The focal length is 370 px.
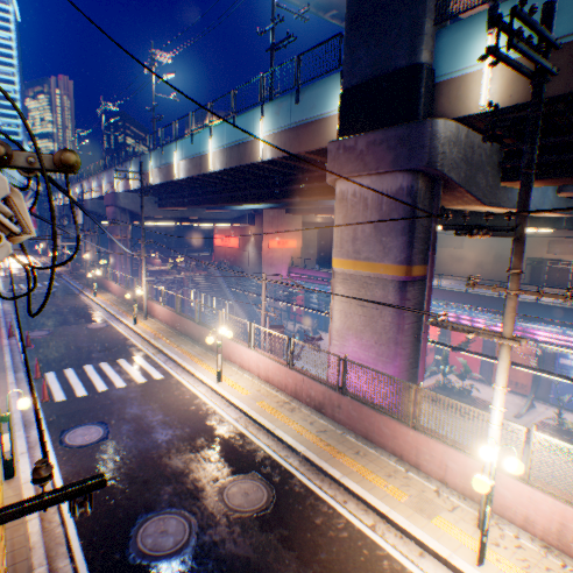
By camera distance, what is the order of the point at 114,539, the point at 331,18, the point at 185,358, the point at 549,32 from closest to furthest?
the point at 549,32, the point at 114,539, the point at 185,358, the point at 331,18

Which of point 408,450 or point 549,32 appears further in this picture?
point 408,450

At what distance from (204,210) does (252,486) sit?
35.3m

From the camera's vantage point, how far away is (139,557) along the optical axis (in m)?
7.05

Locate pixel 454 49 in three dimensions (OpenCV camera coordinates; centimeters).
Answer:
(463, -660, 1075)

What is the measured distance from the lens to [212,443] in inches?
432

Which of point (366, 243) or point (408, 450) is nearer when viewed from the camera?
point (408, 450)

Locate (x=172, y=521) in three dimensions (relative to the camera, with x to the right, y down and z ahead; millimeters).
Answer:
(-2507, 5130, 7982)

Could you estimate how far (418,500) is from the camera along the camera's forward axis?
29.2 ft

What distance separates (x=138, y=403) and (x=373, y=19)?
1499 centimetres

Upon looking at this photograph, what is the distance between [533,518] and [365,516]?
335cm

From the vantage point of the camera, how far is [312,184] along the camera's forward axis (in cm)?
1978

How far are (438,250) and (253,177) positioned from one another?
4045 centimetres

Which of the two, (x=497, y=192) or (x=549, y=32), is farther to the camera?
(x=497, y=192)

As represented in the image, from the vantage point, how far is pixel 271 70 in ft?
54.5

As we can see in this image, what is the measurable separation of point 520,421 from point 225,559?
25.0 m

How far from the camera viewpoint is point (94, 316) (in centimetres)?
2513

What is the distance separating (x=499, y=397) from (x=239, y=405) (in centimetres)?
810

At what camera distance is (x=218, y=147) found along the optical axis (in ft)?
68.6

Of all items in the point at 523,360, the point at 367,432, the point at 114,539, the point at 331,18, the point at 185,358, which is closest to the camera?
the point at 114,539

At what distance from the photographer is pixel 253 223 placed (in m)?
47.0

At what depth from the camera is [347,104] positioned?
1281cm

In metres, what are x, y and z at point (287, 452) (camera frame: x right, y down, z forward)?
(-0.02, 4.77, 10.73)
